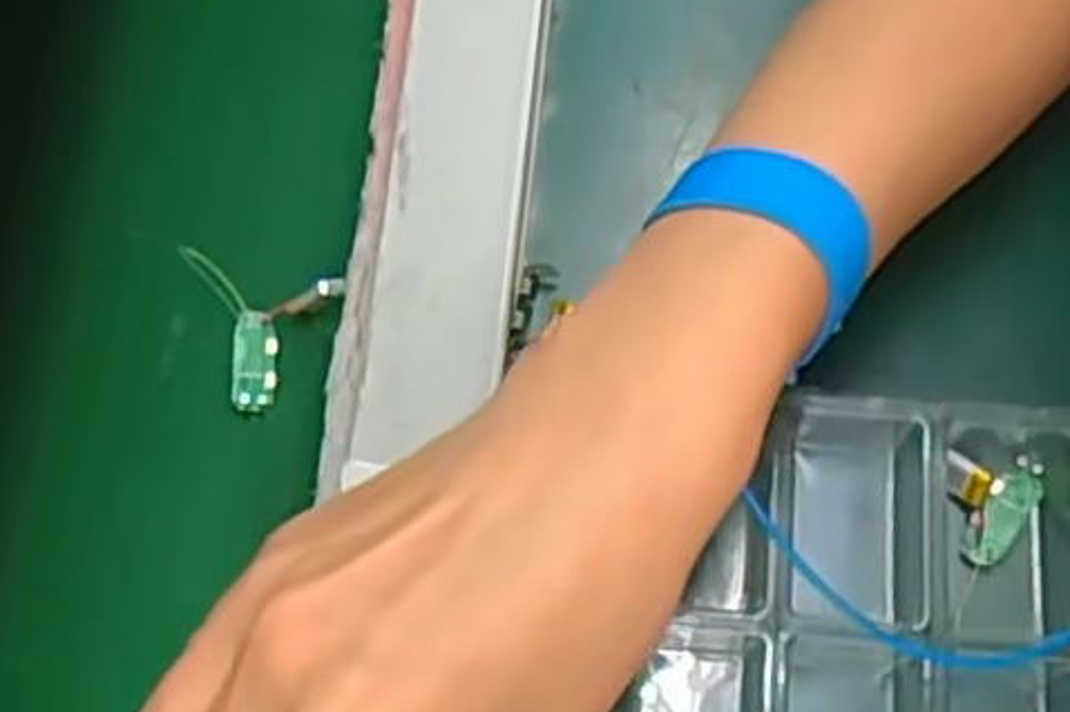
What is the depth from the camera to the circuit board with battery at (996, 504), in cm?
36.2
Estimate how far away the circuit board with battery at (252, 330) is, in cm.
39.5
